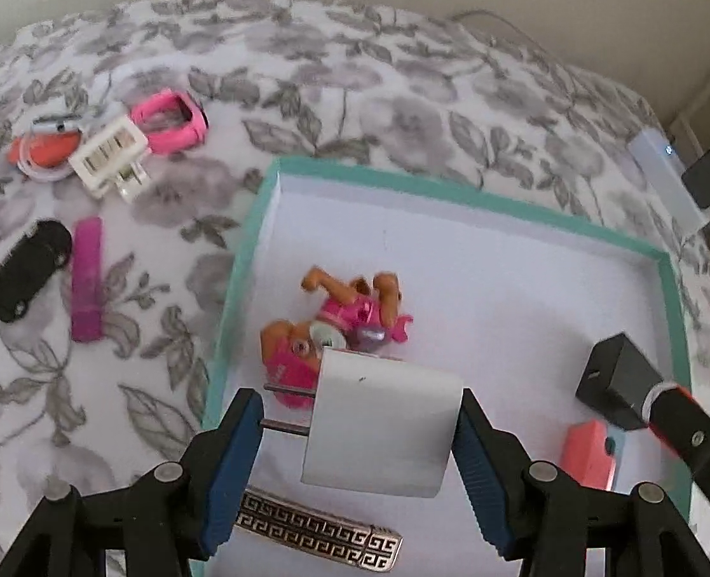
Q: If I drew a straight line from the surface at (380, 560) to the surface at (439, 445), how long would it be?
A) 93 mm
B) 141 mm
A: A
Q: Pick the nearer of the surface at (361, 75) and the surface at (580, 250).
A) the surface at (580, 250)
B) the surface at (361, 75)
A: A
Q: What distance is the surface at (439, 445) from the camera at?
A) 101 mm
B) 169 mm
A: A
Q: Tell me how far into the scene the surface at (356, 516) sits, measured from the camera.
A) 84 mm
B) 168 mm
A: B
Q: Distance of the surface at (442, 434) from the lens?
A) 177 mm
B) 58 mm
C) 101 mm
A: C
Q: Compared with the surface at (380, 560), is the surface at (112, 220) farther from the camera?
A) No
B) Yes
A: B
Q: Work out how far the surface at (580, 250) is from the surface at (361, 75).
A) 64 mm
B) 118 mm
C) 220 mm
D) 408 mm
A: C
Q: distance the surface at (442, 434) and the surface at (112, 220)
A) 501 mm
B) 105 mm
C) 229 mm
D) 48 mm
A: C
